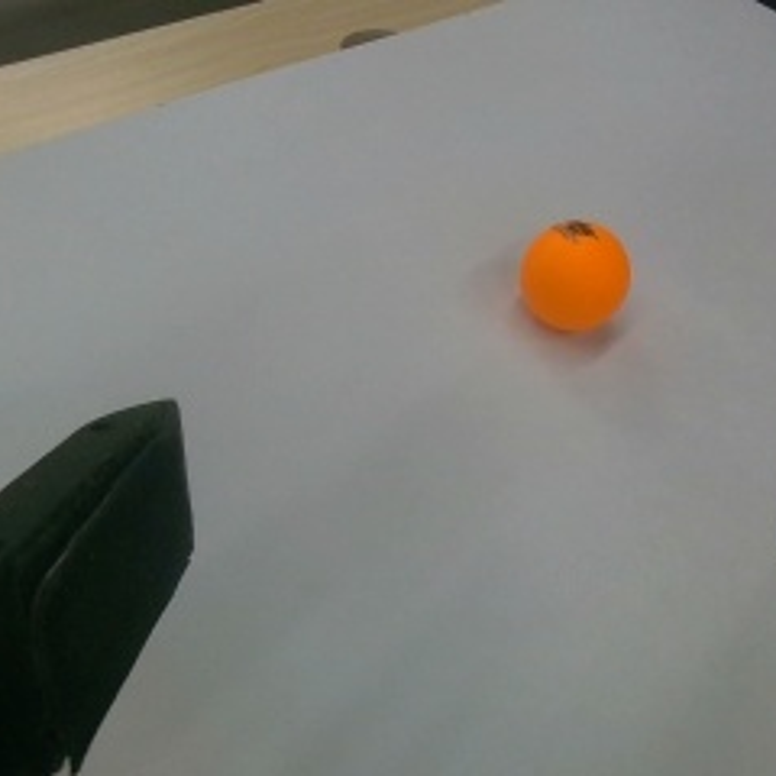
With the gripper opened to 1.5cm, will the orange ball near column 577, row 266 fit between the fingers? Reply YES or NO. NO.
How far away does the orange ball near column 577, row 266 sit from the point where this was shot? Around 24.3cm.
